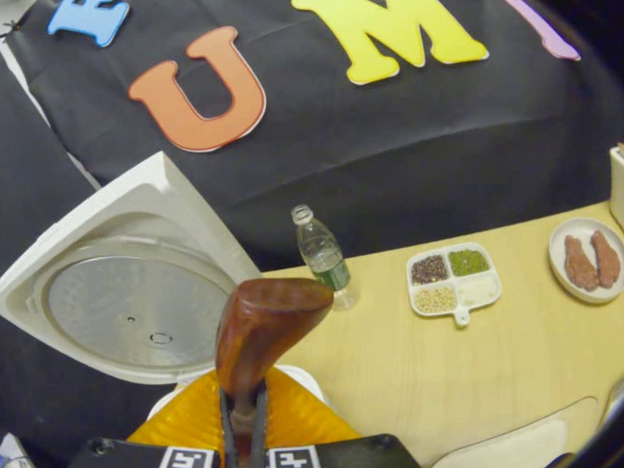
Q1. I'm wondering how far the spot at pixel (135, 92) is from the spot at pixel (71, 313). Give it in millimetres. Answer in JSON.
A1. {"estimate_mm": 601}

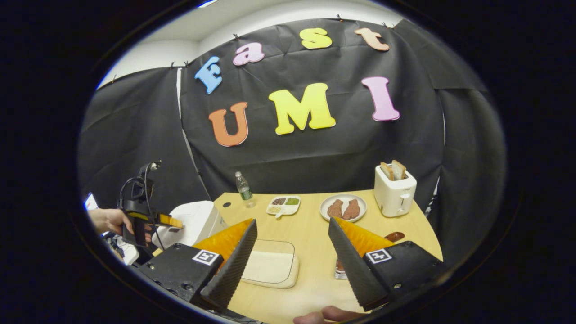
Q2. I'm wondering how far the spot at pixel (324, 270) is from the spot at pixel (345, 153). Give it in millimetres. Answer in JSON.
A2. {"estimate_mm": 664}

